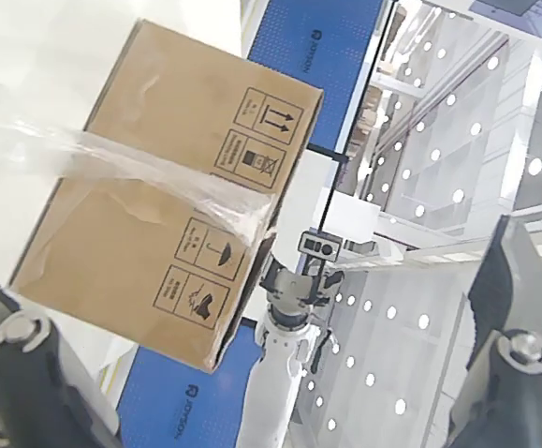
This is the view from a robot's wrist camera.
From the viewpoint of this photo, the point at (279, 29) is 144.1 in away.
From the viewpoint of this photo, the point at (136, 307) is 13.0 in away.
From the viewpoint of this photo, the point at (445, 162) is 243.0 in away.
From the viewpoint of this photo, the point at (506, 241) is 4.3 in away.
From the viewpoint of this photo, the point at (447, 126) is 243.2 in away.
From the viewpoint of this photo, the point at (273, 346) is 29.6 in away.
